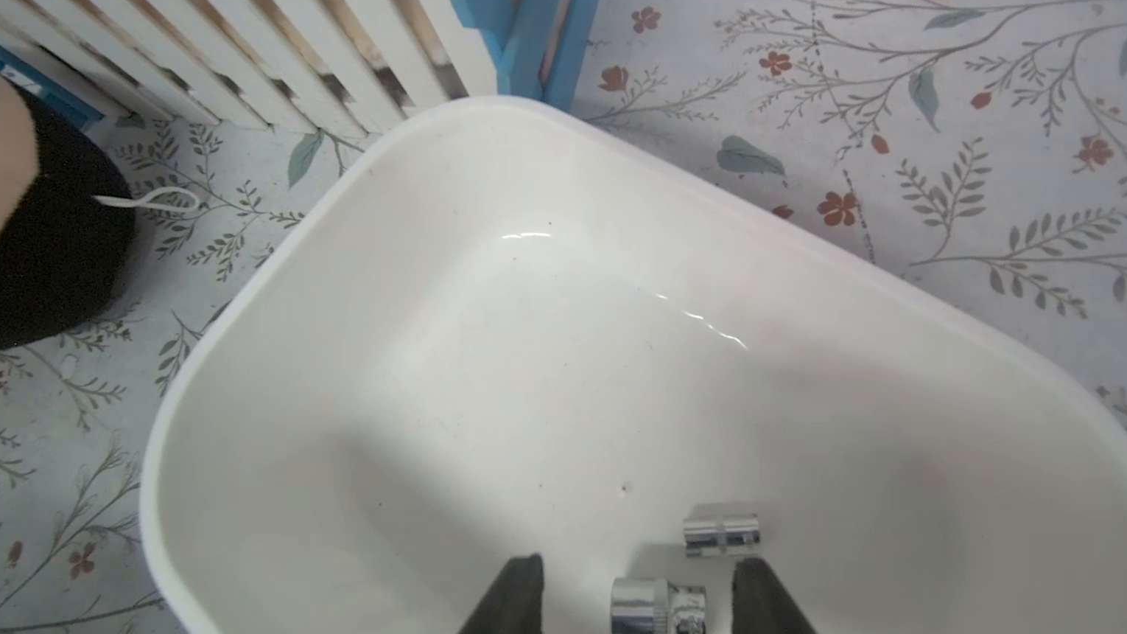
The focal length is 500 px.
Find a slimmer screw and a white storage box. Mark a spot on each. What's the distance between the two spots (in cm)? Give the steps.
Slimmer screw: pixel (722, 531), depth ≈ 17.0 cm
White storage box: pixel (163, 486), depth ≈ 13.9 cm
Offset across the image ≈ 16.5 cm
Depth offset = 17.0 − 13.9 = 3.1 cm
Total distance = √(offset across the image² + depth offset²) = √(16.5² + 3.1²) = 16.8 cm
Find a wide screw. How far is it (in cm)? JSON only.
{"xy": [660, 626], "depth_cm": 15.7}
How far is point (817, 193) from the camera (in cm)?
21.8
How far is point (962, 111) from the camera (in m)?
0.223
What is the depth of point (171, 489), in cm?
14.0
